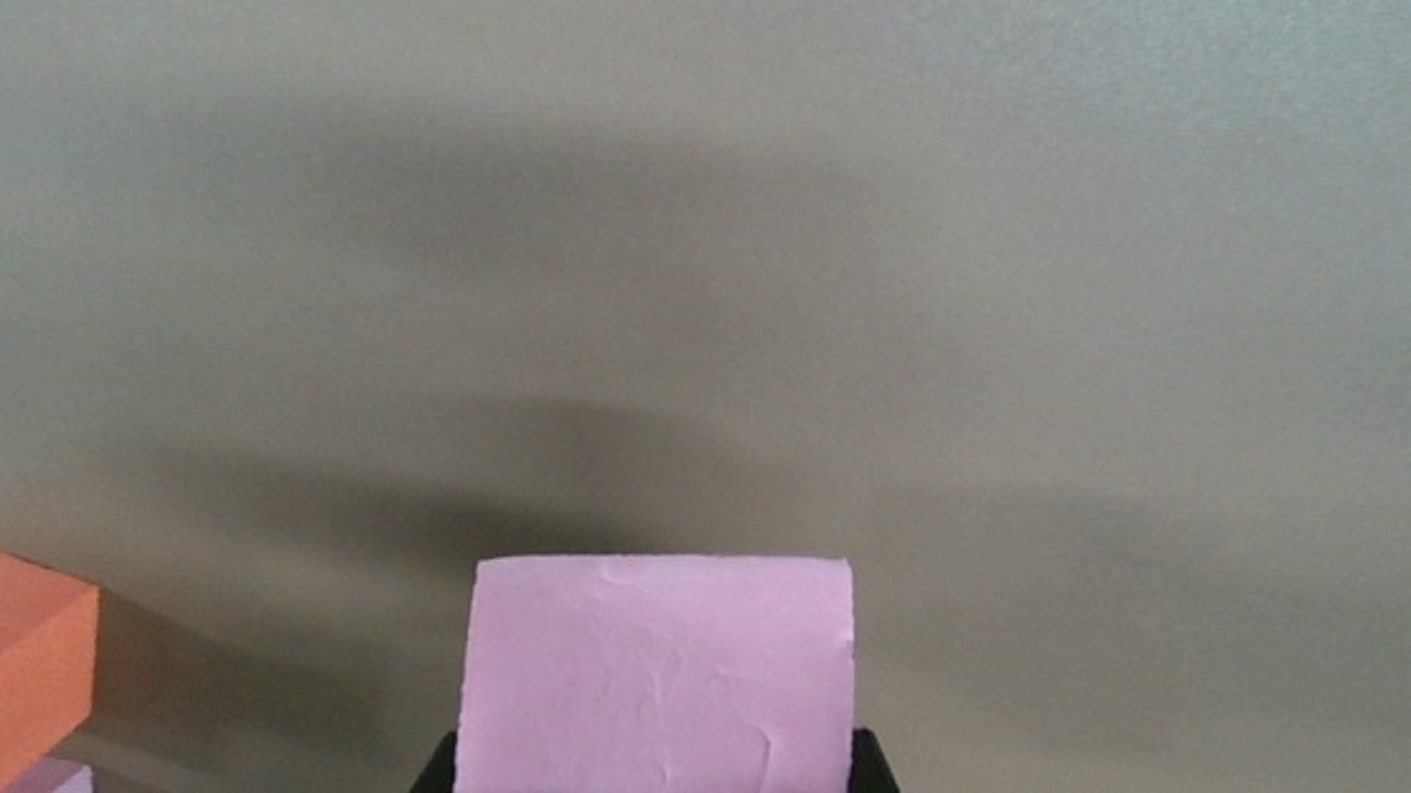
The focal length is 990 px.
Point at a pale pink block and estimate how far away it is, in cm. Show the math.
Pixel: (657, 743)
Endpoints: (461, 726), (850, 726)
Apparent size = 850 - 461 = 389 px
Actual size ≈ 5.4 cm
Distance from the camera = focal length · actual size / apparent size = 990 · 5.4 / 389 = 13.7 cm
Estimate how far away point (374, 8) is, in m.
0.260
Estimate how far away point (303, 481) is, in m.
0.312
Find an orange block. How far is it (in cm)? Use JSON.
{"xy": [1, 629], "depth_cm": 30.4}
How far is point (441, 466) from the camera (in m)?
0.303
